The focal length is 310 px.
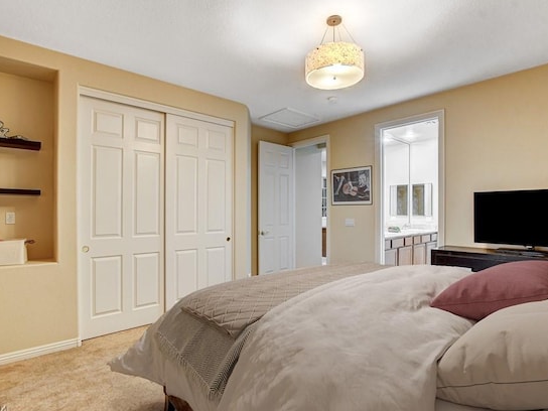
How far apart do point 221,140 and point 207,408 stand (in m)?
3.03

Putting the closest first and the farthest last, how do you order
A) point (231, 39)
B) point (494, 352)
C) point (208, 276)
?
point (494, 352)
point (231, 39)
point (208, 276)

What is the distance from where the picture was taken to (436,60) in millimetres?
2747

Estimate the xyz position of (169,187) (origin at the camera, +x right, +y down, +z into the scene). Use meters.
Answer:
(-1.11, -0.19, 3.29)

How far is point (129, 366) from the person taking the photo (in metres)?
1.66

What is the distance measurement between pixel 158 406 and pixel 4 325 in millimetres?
1527

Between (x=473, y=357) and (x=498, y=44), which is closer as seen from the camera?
(x=473, y=357)

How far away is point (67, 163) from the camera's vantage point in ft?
8.71

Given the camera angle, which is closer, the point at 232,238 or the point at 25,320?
the point at 25,320

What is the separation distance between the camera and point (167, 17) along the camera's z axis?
2.16m

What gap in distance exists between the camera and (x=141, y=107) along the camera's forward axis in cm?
311

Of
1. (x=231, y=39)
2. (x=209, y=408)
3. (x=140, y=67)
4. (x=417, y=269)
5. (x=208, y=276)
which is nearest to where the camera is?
(x=209, y=408)

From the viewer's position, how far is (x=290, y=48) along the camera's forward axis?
255 cm

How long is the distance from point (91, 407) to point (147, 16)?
2530 millimetres

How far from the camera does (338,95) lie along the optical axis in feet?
11.7

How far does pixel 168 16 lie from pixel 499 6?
2.20 metres

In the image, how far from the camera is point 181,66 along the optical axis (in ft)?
9.50

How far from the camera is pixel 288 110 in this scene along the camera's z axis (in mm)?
4081

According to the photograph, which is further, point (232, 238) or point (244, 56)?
point (232, 238)

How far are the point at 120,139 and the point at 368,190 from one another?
3.00 metres

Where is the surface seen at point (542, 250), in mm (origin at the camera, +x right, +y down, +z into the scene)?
(2432, 406, 2803)

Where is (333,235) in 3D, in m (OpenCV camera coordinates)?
(0.88, 0.43, 4.52)

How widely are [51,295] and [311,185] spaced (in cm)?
393
